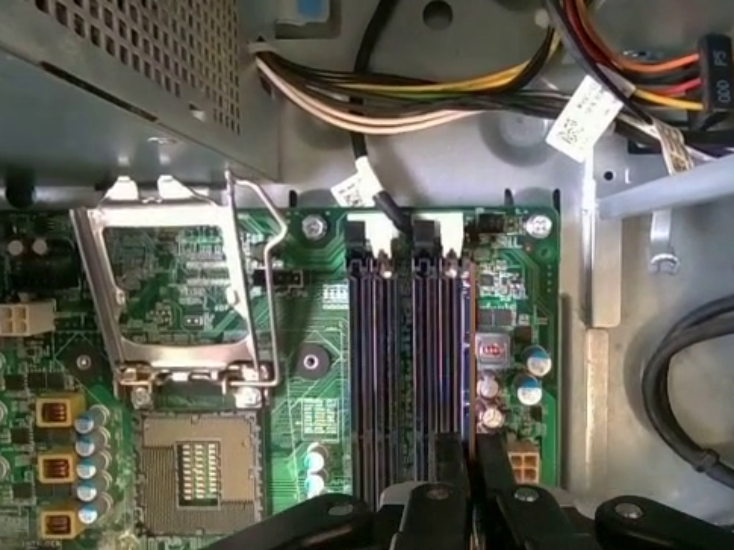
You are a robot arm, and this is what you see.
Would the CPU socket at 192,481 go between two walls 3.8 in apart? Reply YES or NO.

YES.

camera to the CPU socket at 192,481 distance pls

7.7 in.

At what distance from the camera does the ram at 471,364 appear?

7.4 in.

